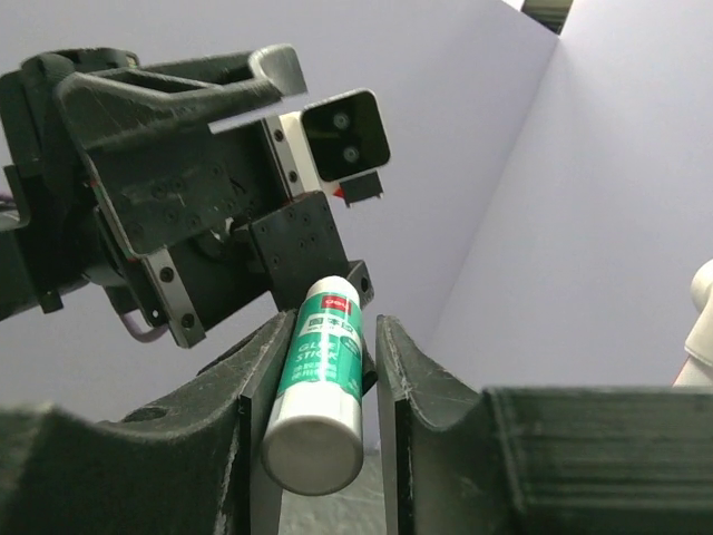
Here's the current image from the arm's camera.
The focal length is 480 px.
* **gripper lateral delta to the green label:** 0.2cm left
